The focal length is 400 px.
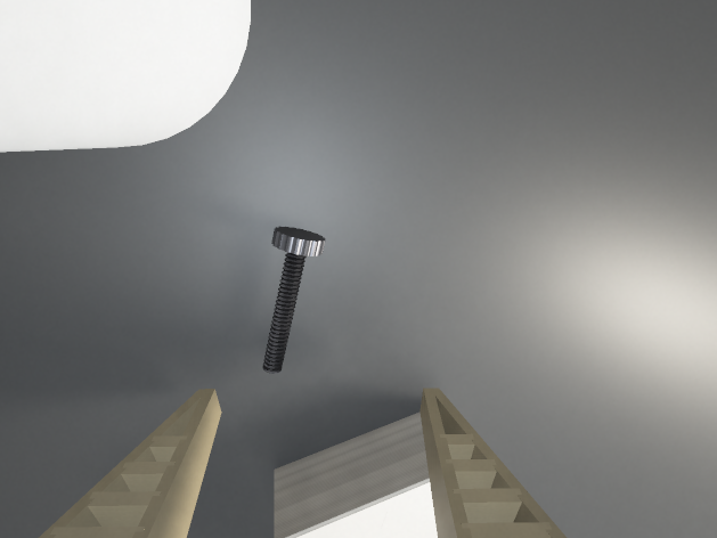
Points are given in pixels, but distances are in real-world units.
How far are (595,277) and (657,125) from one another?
5.4 centimetres

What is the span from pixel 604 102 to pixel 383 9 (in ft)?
0.25

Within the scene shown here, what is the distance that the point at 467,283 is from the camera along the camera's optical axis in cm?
13.4

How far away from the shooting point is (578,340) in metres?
0.15

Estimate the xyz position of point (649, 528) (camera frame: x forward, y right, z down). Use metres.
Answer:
(0.199, 0.147, 0.131)

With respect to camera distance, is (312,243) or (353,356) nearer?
(312,243)

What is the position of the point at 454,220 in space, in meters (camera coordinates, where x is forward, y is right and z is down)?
(0.126, 0.031, -0.015)

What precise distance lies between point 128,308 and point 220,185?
0.04 metres

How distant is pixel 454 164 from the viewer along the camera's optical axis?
121mm

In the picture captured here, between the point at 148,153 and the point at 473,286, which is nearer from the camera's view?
the point at 148,153

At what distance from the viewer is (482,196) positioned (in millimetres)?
126

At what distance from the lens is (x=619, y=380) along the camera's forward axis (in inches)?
6.41

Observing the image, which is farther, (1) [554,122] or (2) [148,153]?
(1) [554,122]

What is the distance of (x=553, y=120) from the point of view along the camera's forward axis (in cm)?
12.3

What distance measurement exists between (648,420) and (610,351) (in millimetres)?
47

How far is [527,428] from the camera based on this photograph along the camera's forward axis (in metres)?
0.16

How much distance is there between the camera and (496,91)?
11.7cm

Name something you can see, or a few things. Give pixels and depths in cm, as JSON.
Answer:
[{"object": "block", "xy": [359, 491], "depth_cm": 12.2}, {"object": "bolt", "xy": [288, 288], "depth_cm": 11.1}]
